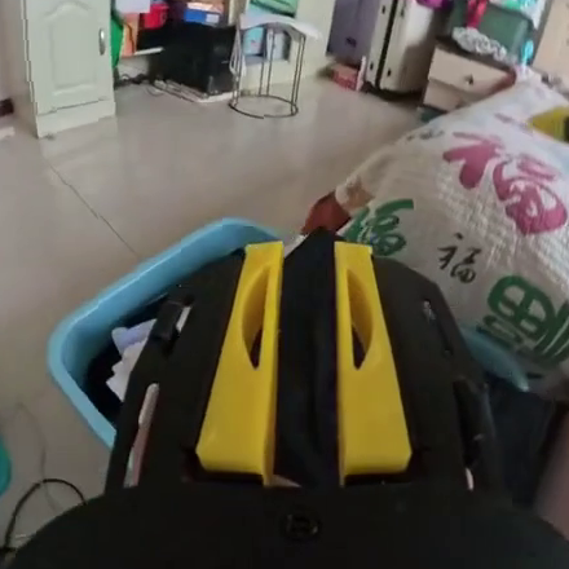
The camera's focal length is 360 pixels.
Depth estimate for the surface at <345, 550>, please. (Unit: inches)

approximately 1.8 in

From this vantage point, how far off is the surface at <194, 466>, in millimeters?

approximately 67 mm

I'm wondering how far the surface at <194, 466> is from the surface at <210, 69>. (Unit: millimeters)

approximately 2073 mm

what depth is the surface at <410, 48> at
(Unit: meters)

approximately 2.081 m

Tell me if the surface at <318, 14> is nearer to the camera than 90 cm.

no

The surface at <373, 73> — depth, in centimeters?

approximately 227.2 cm

